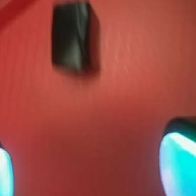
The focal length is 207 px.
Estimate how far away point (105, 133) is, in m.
0.154
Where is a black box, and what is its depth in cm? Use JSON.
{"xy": [75, 37], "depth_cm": 11.1}
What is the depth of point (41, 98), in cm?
15.9
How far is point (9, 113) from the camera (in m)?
0.161
